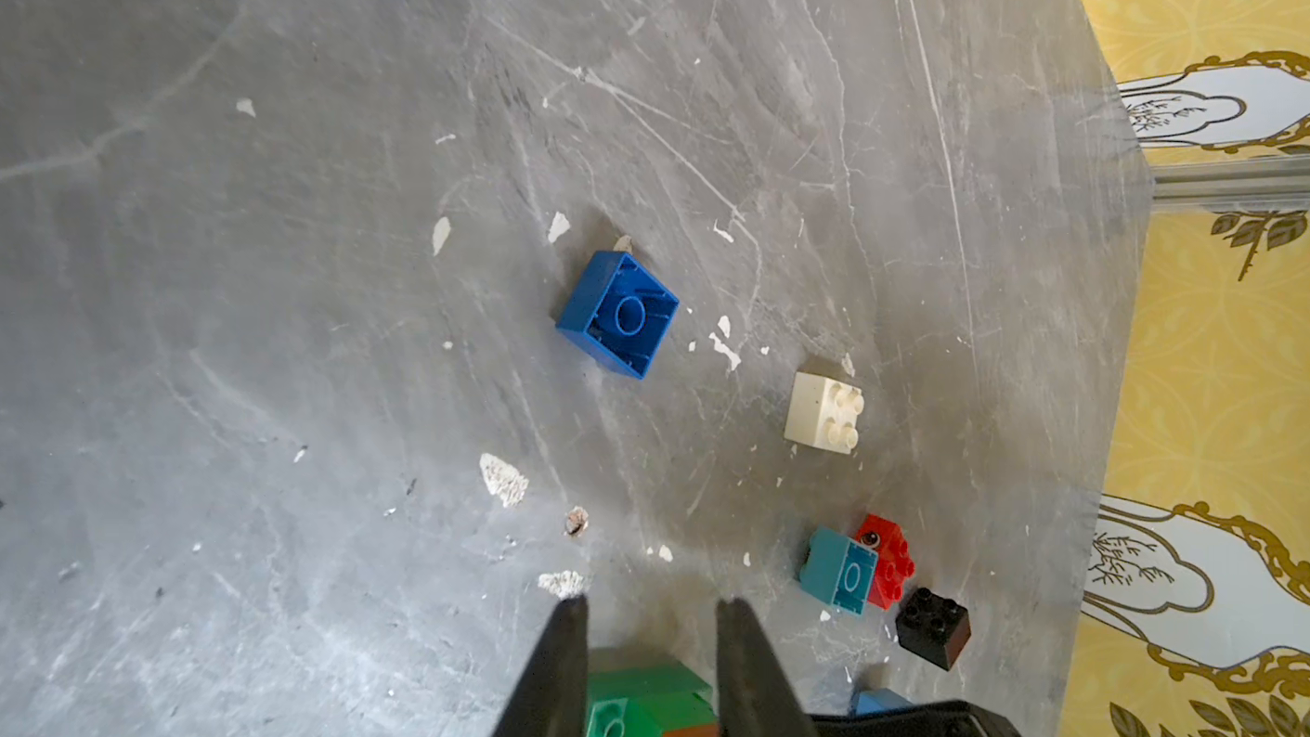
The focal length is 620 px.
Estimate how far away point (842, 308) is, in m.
0.34
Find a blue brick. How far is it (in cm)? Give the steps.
Pixel: (616, 316)
Opposite edges: (575, 288), (663, 335)
Size in the image = √((663 - 575)² + (335 - 288)²) = 100 px
Real size ≈ 3.6 cm
Depth = focal length × real size / size in the image = 620 × 3.6 / 100 = 22.3 cm
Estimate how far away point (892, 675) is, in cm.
39.0
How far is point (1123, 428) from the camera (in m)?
0.72
